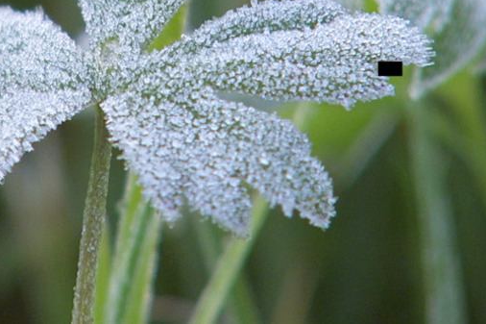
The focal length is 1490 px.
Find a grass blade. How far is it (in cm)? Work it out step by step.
Pixel: (436, 225)
Edge pixels: (419, 102), (448, 321)
Size in the image = sqrt((448 - 419)^2 + (321 - 102)^2) = 221 px
Physical size ≈ 2.1 cm
Depth = focal length * physical size / size in the image = 1490 * 2.1 / 221 = 14.2 cm
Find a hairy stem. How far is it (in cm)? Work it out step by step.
Pixel: (92, 225)
Edge pixels: (81, 323), (100, 110)
Size in the image = sqrt((100 - 81)^2 + (323 - 110)^2) = 214 px
Physical size ≈ 1.4 cm
Depth = focal length * physical size / size in the image = 1490 * 1.4 / 214 = 9.7 cm
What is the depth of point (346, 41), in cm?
9.4
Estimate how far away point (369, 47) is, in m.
0.094
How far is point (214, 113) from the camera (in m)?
0.093
